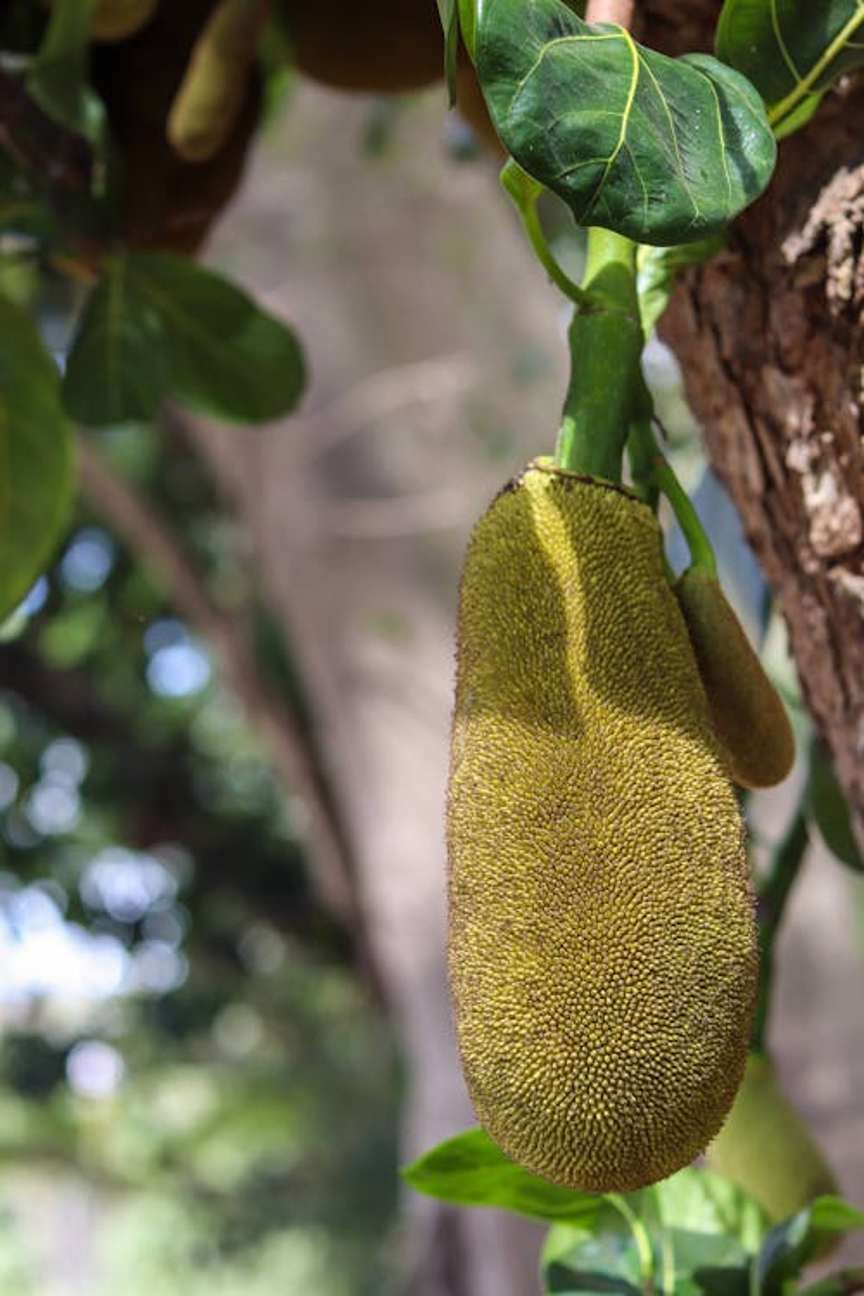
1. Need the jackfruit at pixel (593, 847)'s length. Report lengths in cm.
about 26.8 cm
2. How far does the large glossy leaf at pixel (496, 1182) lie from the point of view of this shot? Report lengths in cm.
about 116.8 cm
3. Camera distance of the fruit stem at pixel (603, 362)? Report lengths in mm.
about 1018 mm
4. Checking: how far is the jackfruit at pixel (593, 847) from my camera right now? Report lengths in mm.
about 904 mm
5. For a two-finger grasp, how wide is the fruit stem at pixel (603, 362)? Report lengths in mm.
about 29 mm
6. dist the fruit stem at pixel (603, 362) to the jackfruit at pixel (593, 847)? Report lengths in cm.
about 22.3 cm
